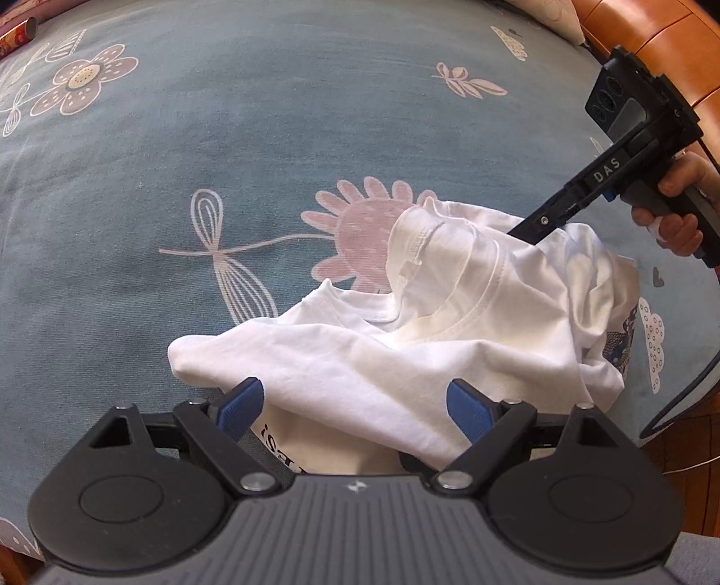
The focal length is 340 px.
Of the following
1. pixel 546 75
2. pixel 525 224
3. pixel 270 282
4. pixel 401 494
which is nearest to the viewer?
pixel 401 494

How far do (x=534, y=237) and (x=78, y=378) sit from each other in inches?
13.93

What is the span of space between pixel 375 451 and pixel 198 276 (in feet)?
0.58

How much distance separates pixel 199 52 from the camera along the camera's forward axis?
30.5 cm

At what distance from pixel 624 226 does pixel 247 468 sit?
55.2 cm

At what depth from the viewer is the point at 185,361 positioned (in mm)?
178

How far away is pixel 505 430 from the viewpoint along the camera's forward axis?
0.08 m

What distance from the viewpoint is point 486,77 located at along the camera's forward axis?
1.321 feet

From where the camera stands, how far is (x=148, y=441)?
70 millimetres

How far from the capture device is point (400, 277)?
21.7 centimetres

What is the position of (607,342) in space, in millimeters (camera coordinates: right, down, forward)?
(172, 26, 183)

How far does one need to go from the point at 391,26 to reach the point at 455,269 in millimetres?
480

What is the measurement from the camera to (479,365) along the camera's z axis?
0.17 m

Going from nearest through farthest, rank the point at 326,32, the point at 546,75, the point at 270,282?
the point at 270,282, the point at 326,32, the point at 546,75

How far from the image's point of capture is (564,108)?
0.44m

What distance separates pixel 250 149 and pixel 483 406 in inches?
11.19

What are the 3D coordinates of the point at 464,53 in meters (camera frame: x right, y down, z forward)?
(0.177, -0.412, 0.415)

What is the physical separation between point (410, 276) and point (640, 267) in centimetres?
41.6

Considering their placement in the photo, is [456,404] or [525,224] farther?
[525,224]

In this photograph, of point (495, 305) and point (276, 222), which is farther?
point (276, 222)

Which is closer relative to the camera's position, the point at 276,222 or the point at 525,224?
the point at 525,224

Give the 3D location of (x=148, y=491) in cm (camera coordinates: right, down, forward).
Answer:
(-4.2, 3.7, 5.0)

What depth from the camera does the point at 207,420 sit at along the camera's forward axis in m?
0.09
